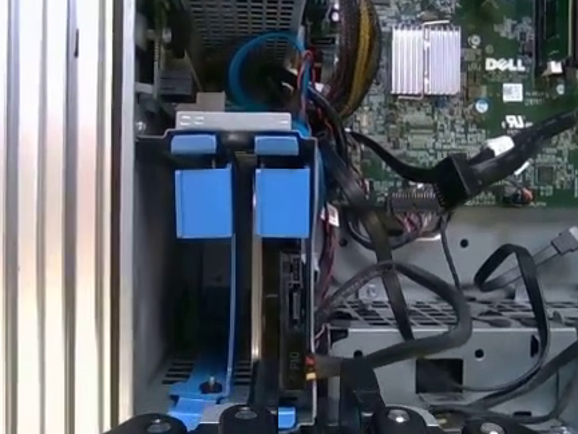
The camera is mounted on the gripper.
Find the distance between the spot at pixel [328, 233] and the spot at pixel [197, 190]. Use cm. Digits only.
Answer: 10.6
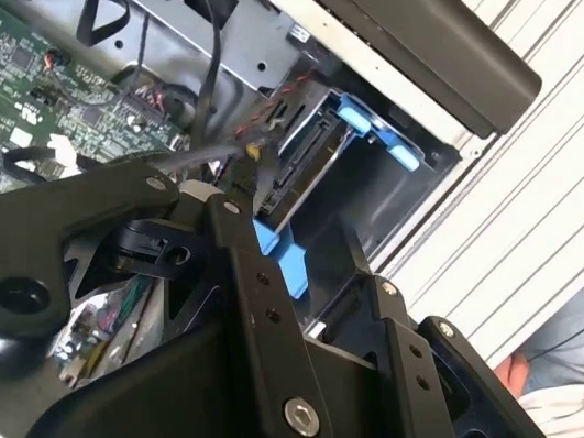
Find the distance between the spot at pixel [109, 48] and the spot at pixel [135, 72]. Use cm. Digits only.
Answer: 3.1
